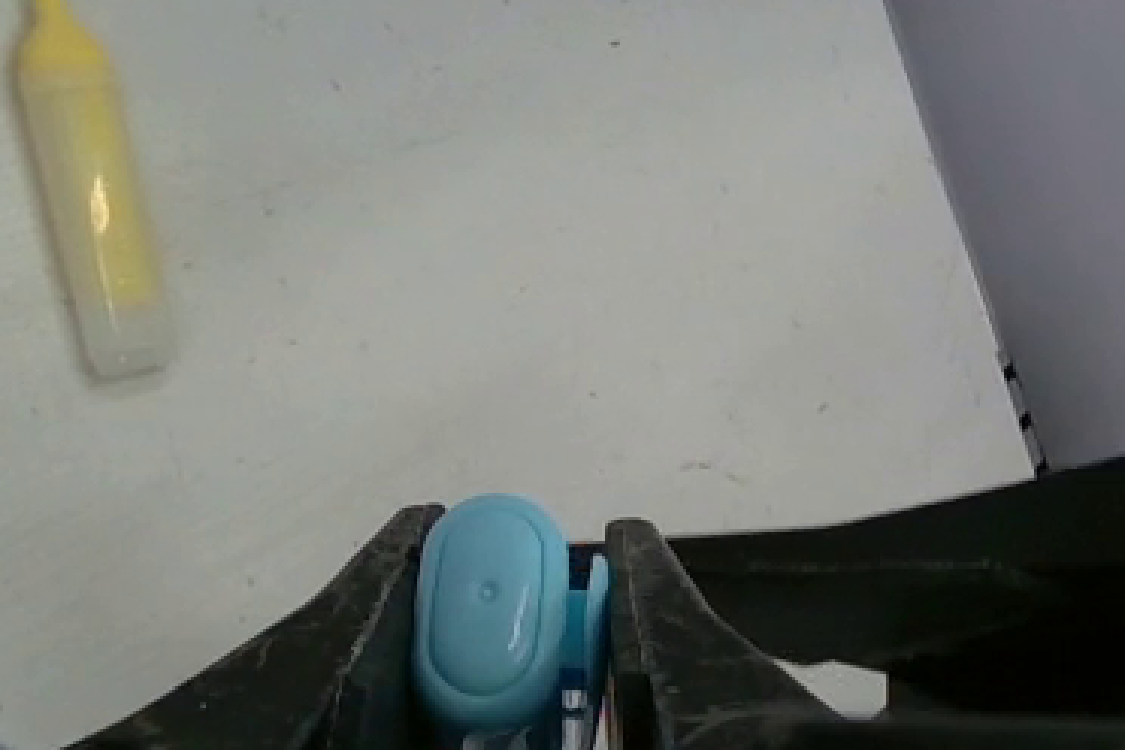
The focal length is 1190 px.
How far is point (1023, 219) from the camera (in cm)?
62.5
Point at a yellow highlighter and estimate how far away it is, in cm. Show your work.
Position in the image: (71, 95)
Endpoints: (43, 183), (132, 163)
Size in the image = sqrt((132 - 43)^2 + (183 - 163)^2) = 91 px
True size: about 2.2 cm
Depth = focal length * true size / size in the image = 1190 * 2.2 / 91 = 28.8 cm
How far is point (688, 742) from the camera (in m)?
0.077
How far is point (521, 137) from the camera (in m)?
0.410
